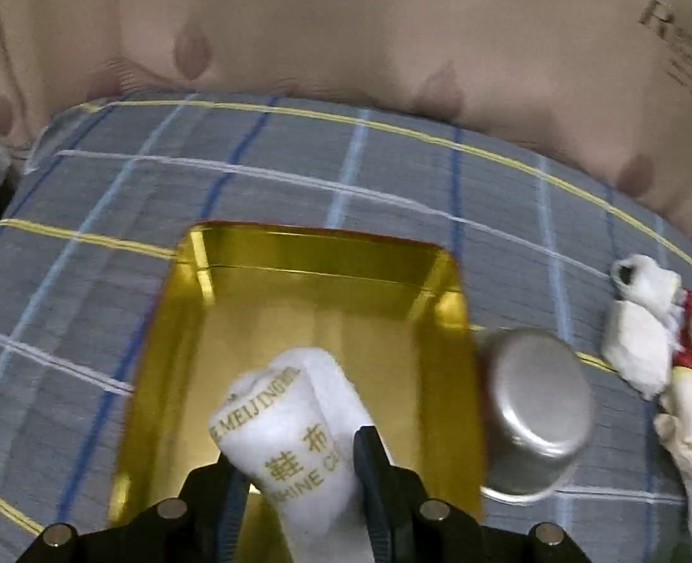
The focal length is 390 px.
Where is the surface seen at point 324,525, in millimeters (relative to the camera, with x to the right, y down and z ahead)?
(-4, 65, 89)

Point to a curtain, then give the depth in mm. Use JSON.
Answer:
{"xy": [372, 2], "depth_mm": 306}

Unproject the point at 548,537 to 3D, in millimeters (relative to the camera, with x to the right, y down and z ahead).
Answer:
(45, 51, 60)

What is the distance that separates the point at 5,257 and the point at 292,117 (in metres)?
0.319

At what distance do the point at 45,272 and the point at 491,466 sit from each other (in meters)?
0.354

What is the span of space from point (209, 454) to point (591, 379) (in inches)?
11.35

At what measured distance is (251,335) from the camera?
0.239m

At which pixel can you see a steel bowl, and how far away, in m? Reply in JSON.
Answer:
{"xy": [537, 426], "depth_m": 0.193}

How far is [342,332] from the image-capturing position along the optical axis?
0.826 feet

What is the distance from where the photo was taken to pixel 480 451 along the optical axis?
16.8 cm

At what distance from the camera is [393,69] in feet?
1.195

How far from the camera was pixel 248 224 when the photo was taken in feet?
0.775

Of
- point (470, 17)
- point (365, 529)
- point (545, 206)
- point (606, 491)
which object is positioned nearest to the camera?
point (365, 529)

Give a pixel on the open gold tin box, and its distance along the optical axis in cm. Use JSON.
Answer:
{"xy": [309, 274], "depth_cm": 27.3}

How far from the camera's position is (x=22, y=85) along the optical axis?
0.301 metres

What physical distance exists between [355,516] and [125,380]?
18.4 centimetres

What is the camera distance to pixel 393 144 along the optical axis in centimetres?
38.2

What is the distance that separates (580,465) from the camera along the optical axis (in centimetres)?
22.0

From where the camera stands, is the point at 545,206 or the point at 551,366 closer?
the point at 551,366

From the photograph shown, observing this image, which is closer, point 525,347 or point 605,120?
point 525,347
